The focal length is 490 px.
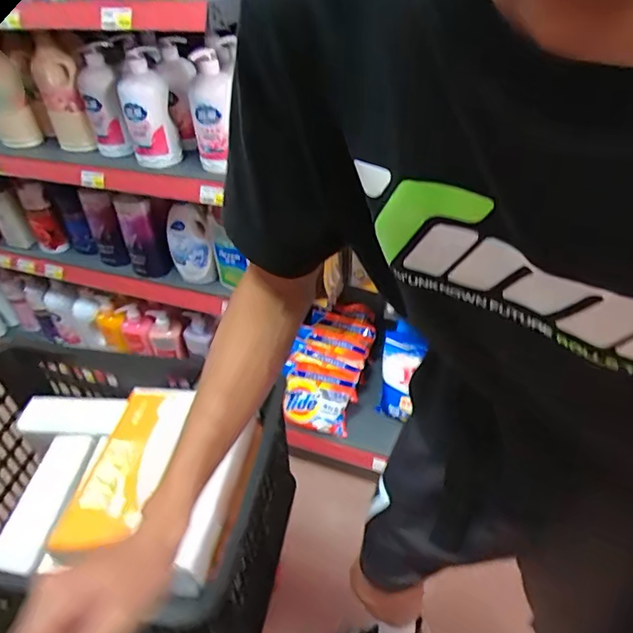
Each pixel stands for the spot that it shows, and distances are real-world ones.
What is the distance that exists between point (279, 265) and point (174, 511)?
206 mm

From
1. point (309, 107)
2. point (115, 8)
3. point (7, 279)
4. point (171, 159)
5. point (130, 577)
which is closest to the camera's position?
point (309, 107)

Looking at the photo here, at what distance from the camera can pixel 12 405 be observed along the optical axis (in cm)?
85.2

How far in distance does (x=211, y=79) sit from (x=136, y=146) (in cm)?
21.1

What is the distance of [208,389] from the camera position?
42.8 centimetres

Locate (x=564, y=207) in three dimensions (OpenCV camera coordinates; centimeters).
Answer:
(11.0, -4.8, 21.8)

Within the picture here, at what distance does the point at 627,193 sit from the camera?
19.9 cm

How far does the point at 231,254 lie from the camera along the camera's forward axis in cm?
111.5

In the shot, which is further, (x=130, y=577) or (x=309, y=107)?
(x=130, y=577)

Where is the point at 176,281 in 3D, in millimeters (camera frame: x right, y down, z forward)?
(-357, -90, 1256)

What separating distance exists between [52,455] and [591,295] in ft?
2.498

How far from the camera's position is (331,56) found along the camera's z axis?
0.267 metres

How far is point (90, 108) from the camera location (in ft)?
3.271

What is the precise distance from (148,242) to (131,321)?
0.322 metres

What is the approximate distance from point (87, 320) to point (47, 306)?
22.6 centimetres

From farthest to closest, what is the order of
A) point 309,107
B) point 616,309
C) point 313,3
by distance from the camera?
point 309,107 → point 313,3 → point 616,309

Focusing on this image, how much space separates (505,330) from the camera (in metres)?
0.349

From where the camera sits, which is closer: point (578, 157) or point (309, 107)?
point (578, 157)

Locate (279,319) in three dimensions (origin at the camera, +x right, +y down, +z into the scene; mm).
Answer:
(-34, 3, 452)

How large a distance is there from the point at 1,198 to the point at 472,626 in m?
1.450

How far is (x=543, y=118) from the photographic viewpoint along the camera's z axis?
0.205 metres

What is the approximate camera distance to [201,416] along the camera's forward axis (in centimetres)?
41.5

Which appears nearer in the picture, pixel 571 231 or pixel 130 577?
pixel 571 231
